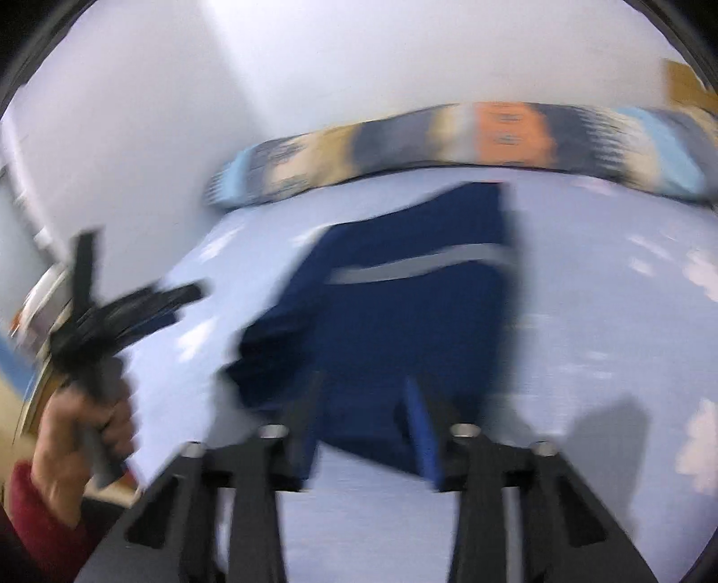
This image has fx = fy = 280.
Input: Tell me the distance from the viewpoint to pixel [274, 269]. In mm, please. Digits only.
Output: 473
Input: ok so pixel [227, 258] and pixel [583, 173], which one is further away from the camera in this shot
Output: pixel [227, 258]
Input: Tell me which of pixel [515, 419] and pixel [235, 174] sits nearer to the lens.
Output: pixel [515, 419]
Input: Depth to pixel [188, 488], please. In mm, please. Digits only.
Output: 48
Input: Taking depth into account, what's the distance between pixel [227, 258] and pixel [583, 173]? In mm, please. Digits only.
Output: 831
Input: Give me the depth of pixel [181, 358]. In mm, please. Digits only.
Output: 388
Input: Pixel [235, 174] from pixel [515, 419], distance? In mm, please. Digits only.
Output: 966
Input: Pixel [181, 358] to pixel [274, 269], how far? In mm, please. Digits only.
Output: 233
